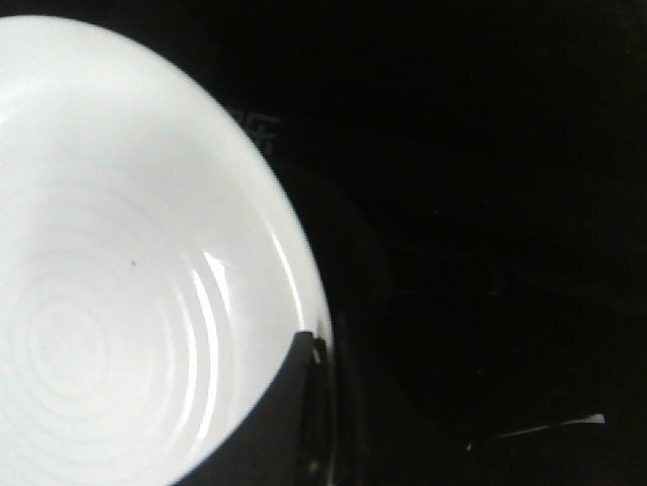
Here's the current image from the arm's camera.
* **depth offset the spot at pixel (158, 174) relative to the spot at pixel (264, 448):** 6.1cm
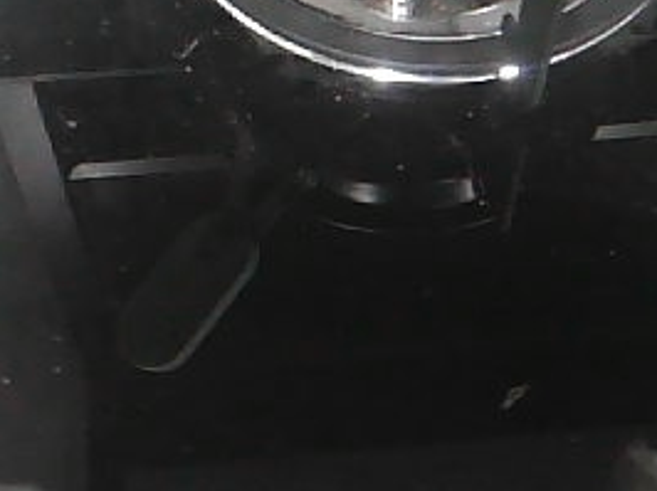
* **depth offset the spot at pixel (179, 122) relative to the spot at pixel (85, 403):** 5.0cm
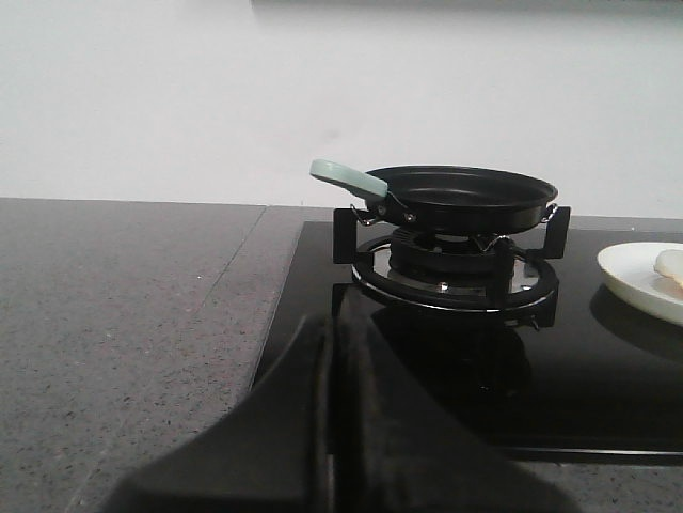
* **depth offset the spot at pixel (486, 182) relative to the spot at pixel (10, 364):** 18.7cm
